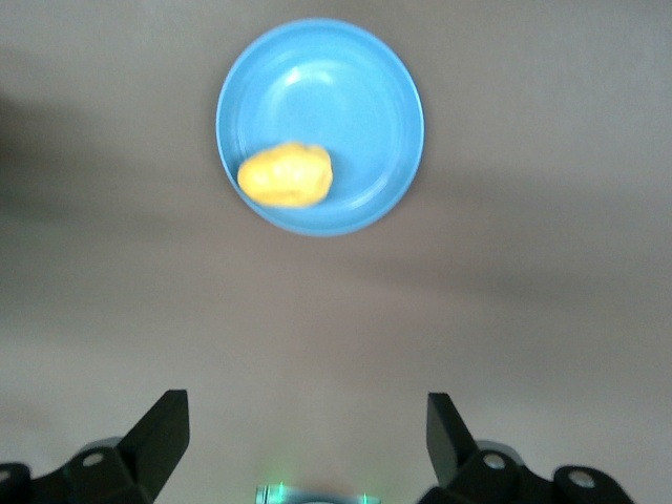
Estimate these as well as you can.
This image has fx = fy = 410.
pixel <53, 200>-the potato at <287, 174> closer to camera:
the potato at <287, 174>
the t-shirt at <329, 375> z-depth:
not in this picture
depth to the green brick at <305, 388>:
green brick not visible
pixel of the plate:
<357, 95>
